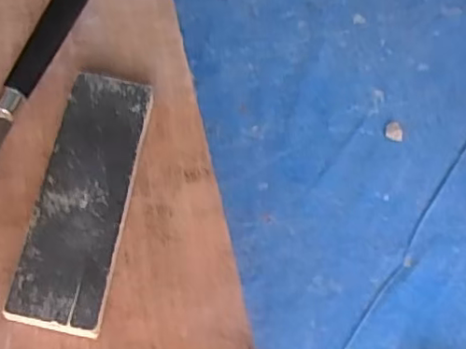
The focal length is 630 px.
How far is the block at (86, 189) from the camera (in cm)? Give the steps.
Edge pixels: (110, 75), (47, 329)
Actual size ≈ 17.5 cm
Size in pixels = √((110 - 47)² + (329 - 75)²) = 262 px
Depth = focal length × actual size / size in pixels = 630 × 17.5 / 262 = 42.1 cm
